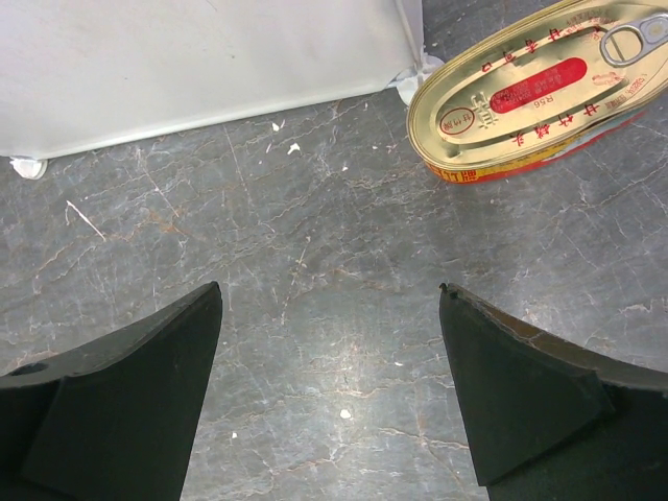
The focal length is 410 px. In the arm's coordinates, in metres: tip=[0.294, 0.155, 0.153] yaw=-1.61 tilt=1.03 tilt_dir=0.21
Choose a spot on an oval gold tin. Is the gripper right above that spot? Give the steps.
Oval gold tin: at (534, 93)
Where the gripper would land: (407, 294)
Error right in the image ≈ 0.082 m
Error up in the image ≈ 0.110 m
Image right, in the arm's axes = (cos(yaw), sin(yaw)) = (cos(-1.61), sin(-1.61)) = (-0.039, -0.999)
Image up, in the arm's axes = (-sin(yaw), cos(yaw)) = (0.999, -0.039)
Move = error right · image right + error up · image up = 0.082 · (-0.039, -0.999) + 0.110 · (0.999, -0.039) = (0.107, -0.086) m
Target = tip + move = (0.294, 0.155) + (0.107, -0.086) = (0.401, 0.069) m
Length of the move = √(0.107² + (-0.086)²) = 0.137 m
Lined up (within 0.02 m)? 0.137 ≥ 0.02, so no
